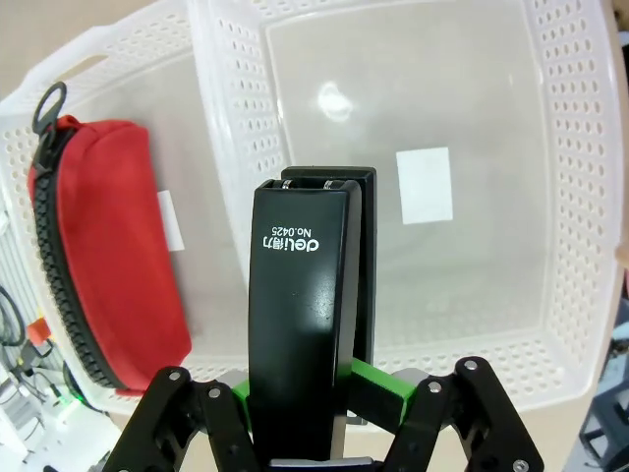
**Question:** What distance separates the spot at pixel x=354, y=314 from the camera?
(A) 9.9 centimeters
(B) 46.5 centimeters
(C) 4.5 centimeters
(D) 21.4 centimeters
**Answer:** A

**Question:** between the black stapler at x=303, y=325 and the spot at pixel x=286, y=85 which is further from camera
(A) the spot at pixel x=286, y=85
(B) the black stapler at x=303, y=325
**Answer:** A

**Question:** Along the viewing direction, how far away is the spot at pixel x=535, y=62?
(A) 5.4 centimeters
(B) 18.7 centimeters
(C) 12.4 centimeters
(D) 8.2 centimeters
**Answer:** B

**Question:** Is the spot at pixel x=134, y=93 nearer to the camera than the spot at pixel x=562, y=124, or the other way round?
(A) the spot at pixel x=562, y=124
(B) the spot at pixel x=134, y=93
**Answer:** A

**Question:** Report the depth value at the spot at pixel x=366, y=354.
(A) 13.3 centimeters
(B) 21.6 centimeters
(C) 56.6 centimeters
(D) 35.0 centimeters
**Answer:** A

